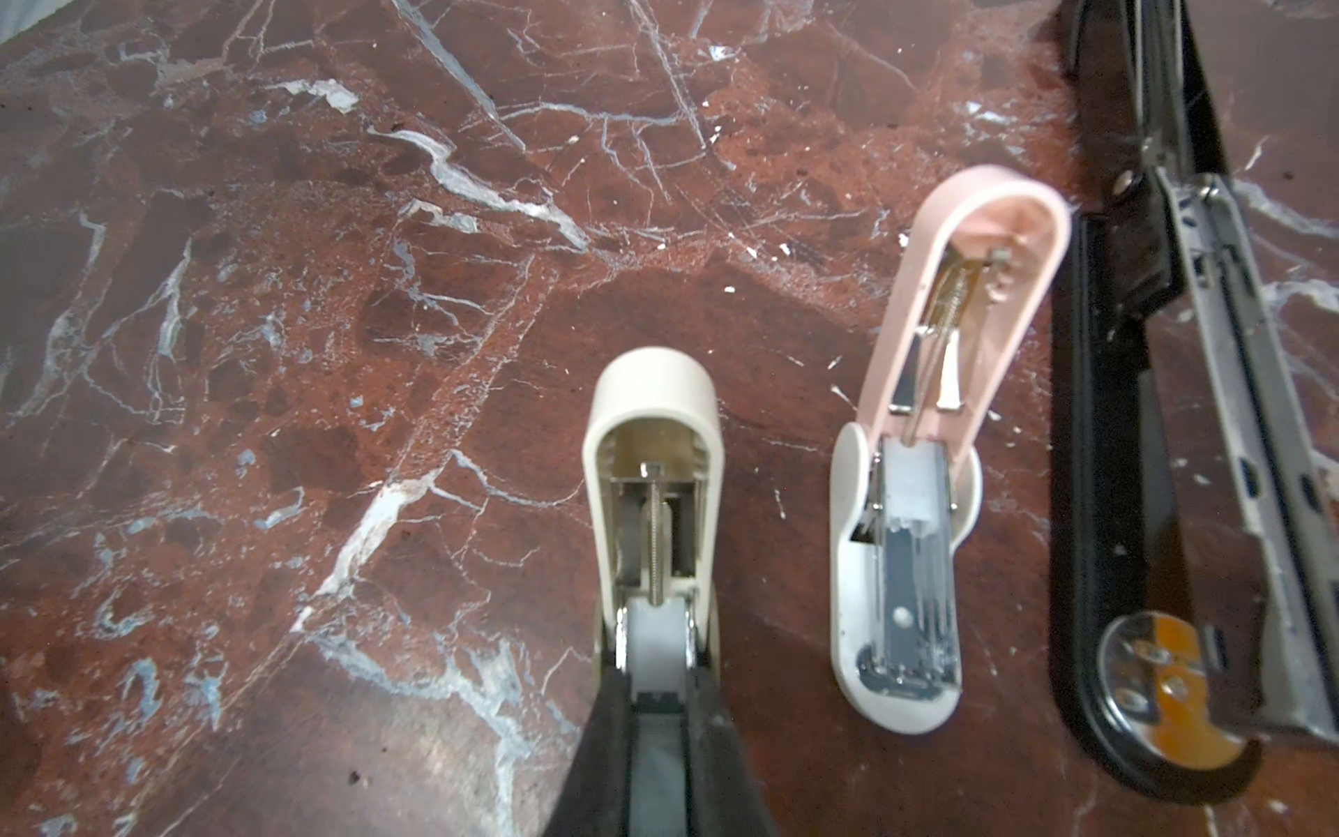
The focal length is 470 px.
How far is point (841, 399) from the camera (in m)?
0.145
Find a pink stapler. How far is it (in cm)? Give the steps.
Location: (987, 242)
Endpoints: (863, 713), (993, 167)
Span in the image = sqrt((993 - 863)^2 + (713 - 167)^2) = 561 px
True span ≈ 10.9 cm
Distance from the camera = focal length * true span / span in the image = 470 * 10.9 / 561 = 9.1 cm
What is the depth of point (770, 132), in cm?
19.2
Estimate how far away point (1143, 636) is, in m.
0.107
